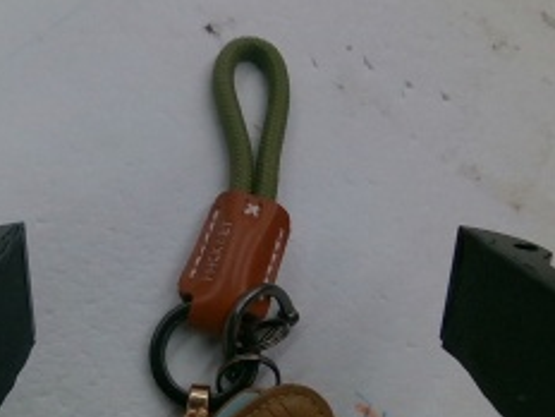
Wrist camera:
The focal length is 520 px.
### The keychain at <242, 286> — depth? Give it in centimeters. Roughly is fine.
Approx. 13 centimeters

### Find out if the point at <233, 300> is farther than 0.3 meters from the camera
No

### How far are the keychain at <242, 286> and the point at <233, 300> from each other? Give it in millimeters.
Approx. 4 millimeters

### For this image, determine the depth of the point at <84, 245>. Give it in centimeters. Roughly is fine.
Approx. 13 centimeters

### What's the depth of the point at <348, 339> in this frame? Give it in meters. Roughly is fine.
Approx. 0.15 meters

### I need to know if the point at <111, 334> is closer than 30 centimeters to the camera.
Yes

